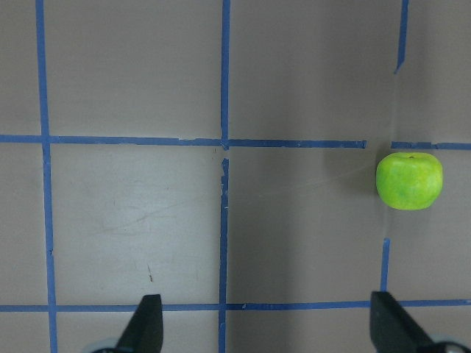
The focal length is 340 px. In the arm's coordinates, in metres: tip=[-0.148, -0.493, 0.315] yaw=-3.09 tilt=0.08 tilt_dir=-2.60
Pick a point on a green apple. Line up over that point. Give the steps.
Green apple: pixel (409, 178)
Where the gripper would land: (231, 202)
Offset right in the image ≈ 0.215 m
Offset up in the image ≈ 0.033 m
Image right, in the arm's axes = (cos(yaw), sin(yaw)) = (cos(-3.09), sin(-3.09)) = (-0.999, -0.052)
Image up, in the arm's axes = (-sin(yaw), cos(yaw)) = (0.052, -0.999)
Move = offset right × image right + offset up × image up = 0.215 × (-0.999, -0.052) + 0.033 × (0.052, -0.999) = (-0.213, -0.044) m
New position = tip + move = (-0.148, -0.493) + (-0.213, -0.044) = (-0.361, -0.537) m
Distance to move = √((-0.213)² + (-0.044)²) = 0.217 m
Already lined up (within 0.02 m)? 0.217 ≥ 0.02, so no
